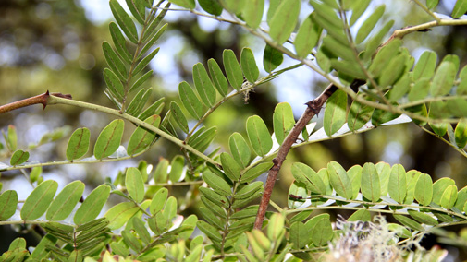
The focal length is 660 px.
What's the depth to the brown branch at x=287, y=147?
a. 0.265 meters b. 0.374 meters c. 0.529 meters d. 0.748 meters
a. 0.265 meters

